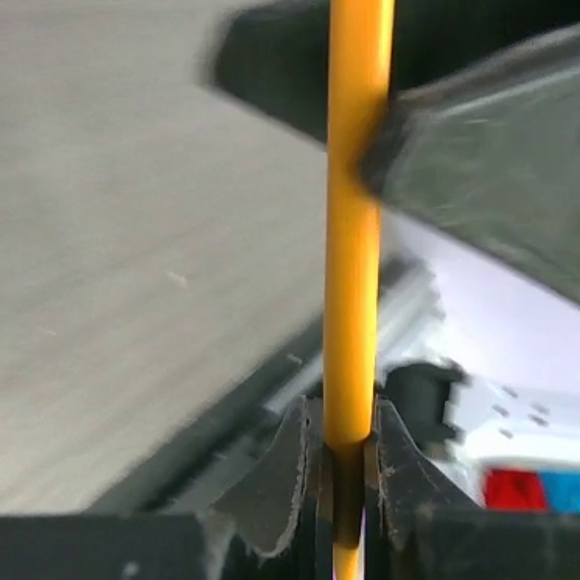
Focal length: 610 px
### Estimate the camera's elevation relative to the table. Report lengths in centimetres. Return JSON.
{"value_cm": 35}

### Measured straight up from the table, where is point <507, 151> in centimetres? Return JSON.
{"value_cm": 32}

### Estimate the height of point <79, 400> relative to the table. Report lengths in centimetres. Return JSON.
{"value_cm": 0}

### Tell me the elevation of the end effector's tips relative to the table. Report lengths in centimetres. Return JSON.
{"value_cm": 27}

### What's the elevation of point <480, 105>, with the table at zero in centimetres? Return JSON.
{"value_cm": 32}

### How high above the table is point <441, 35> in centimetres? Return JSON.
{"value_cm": 30}

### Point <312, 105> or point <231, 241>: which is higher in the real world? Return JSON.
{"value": "point <312, 105>"}

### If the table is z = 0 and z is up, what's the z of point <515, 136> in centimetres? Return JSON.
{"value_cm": 33}

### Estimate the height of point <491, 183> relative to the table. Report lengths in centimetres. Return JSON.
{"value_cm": 32}

